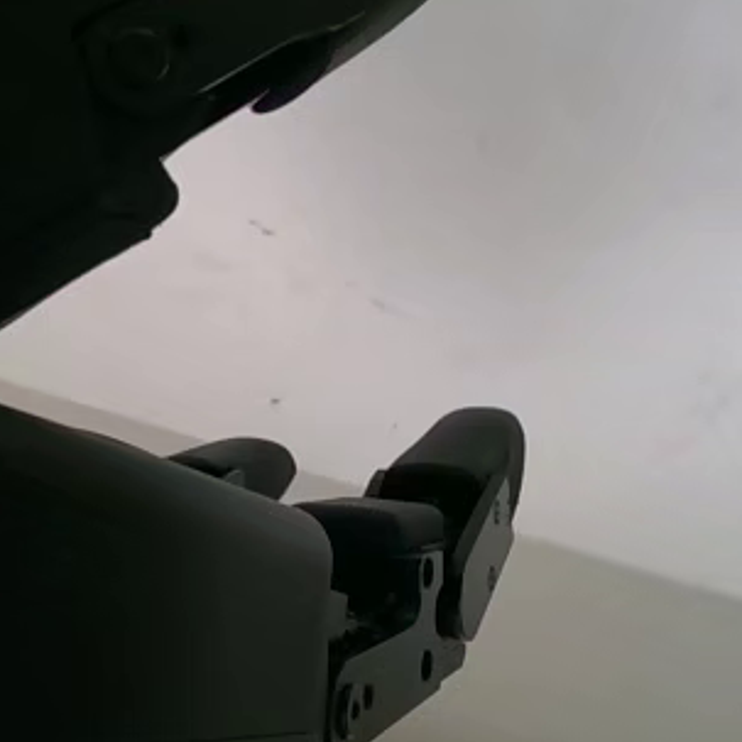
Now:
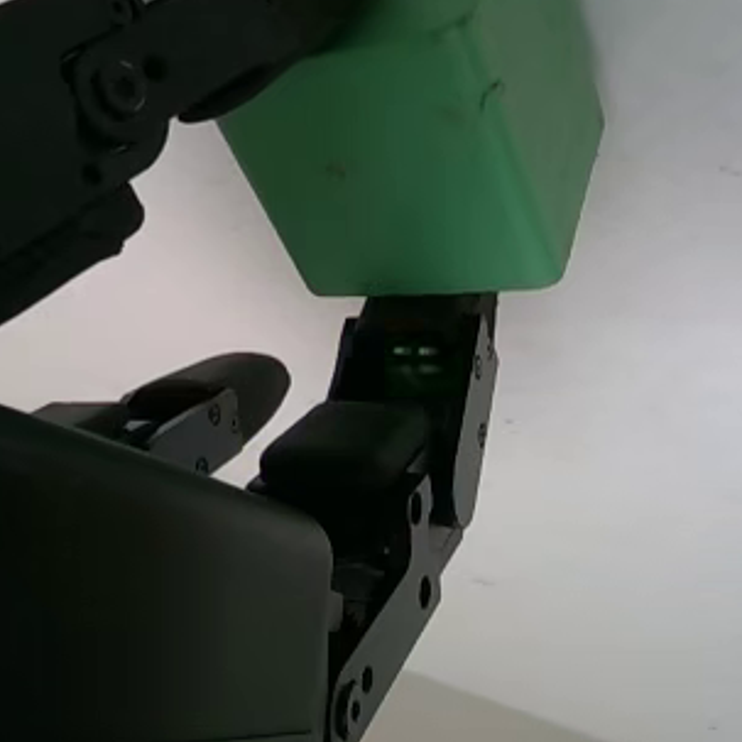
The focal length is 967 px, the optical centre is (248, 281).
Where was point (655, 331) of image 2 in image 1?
[589, 11]
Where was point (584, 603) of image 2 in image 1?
[539, 367]
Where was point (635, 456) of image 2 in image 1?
[578, 166]
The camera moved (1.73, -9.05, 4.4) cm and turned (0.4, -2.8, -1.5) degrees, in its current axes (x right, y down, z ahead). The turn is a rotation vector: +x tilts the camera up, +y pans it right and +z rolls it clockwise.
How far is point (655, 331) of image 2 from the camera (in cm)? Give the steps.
In image 1: (589, 11)
Lens distortion: small
With the camera's turn undone = (589, 11) rotated by (-0.4, 2.8, 1.5) degrees = (649, 23)
Shift in y = 23 − 331 = -308 px
Pixels from centre = 23 − 281 = -258 px
Depth = (focal length × move down − pixels from centre × move ahead) ÷ shift = (967 × (-9.05) − (-258) × 4.4) ÷ (-308) = (-8751.35 − (-1135.2)) ÷ (-308) = -7616.15 ÷ (-308) = 24.7 cm
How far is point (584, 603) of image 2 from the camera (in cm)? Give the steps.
In image 1: (539, 367)
Lens distortion: small
With the camera's turn undone = (539, 367) rotated by (-0.4, 2.8, 1.5) degrees = (589, 384)
Shift in y = 384 − 603 = -219 px
Pixels from centre = 384 − 281 = 103 px
Depth = (focal length × move down − pixels from centre × move ahead) ÷ shift = (967 × (-9.05) − 103 × 4.4) ÷ (-219) = (-8751.35 − 453.2) ÷ (-219) = -9204.55 ÷ (-219) = 42.0 cm
